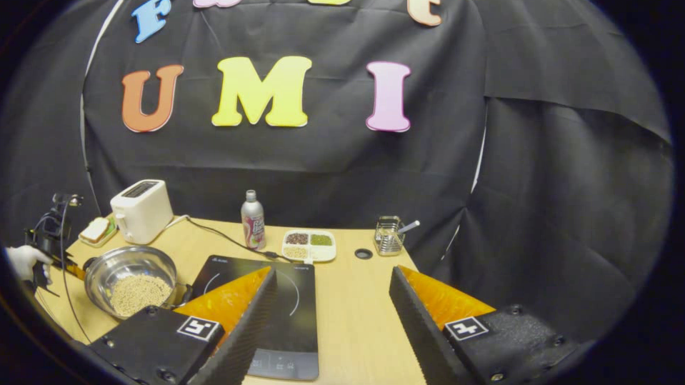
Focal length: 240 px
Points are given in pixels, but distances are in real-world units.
Straight-line distance, point 206,116 to point 162,125: 20.5cm.
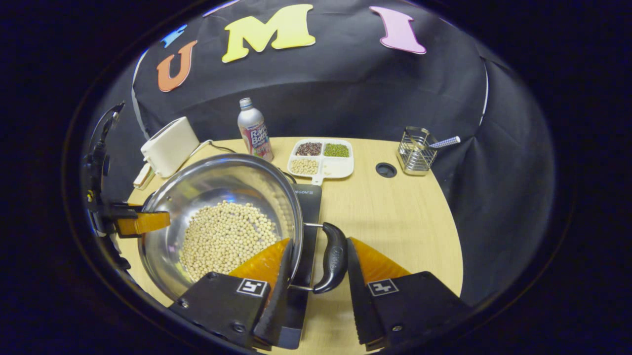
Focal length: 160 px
Straight-line distance, point 256,234 to point 401,226: 24.7cm.
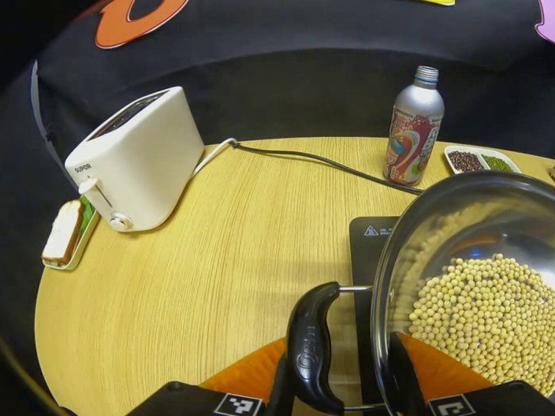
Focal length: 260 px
Straight-line distance, point 513,279 to point 195,74: 58.5cm.
